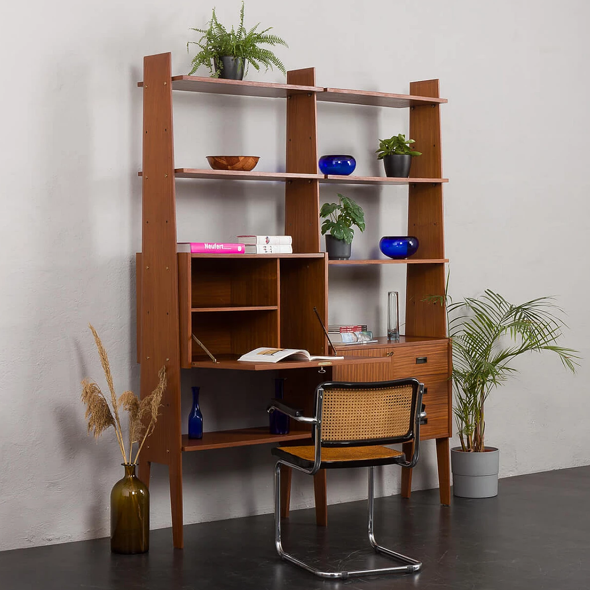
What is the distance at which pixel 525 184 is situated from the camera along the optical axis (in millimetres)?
6391

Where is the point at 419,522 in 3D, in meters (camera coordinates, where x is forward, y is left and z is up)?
(5.01, -0.68, -1.24)

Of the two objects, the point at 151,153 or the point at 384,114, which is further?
the point at 384,114

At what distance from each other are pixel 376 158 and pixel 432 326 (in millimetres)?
1109

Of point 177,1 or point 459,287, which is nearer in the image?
point 177,1

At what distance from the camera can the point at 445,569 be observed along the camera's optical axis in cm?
415

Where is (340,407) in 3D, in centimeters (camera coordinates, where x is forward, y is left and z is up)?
(391, -19, -48)

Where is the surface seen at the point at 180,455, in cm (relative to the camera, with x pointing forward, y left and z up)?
(449, 56, -78)

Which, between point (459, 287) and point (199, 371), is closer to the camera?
point (199, 371)

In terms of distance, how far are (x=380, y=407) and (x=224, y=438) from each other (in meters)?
1.09

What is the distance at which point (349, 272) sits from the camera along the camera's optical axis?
18.4 feet

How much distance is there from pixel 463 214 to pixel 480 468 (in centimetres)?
167

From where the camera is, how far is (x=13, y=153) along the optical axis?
4.52 meters

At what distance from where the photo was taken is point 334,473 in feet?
18.2

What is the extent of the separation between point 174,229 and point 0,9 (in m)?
1.36

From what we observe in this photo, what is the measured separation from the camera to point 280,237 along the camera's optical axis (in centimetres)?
480

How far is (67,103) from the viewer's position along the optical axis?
4.67 metres

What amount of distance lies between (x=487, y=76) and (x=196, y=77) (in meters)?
2.45

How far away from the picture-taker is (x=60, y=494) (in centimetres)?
467

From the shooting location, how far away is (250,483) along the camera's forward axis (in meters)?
5.25

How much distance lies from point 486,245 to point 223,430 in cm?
229
